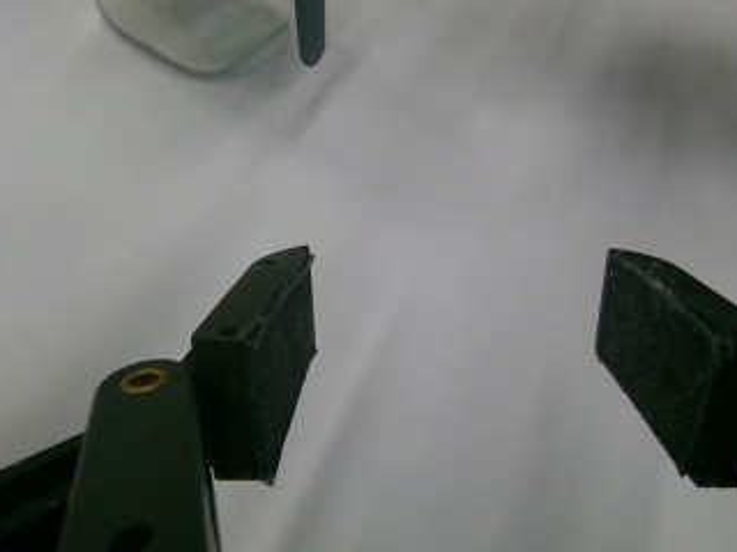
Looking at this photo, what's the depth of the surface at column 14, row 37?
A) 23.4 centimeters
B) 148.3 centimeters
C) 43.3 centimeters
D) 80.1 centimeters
A) 23.4 centimeters
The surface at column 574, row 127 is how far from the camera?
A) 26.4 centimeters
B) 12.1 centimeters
A) 26.4 centimeters
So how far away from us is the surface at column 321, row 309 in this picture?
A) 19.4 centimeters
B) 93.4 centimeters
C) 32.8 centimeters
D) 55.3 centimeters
A) 19.4 centimeters
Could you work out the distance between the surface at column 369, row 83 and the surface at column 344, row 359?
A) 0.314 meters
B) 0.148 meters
B) 0.148 meters
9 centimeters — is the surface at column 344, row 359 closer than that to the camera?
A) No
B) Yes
A) No
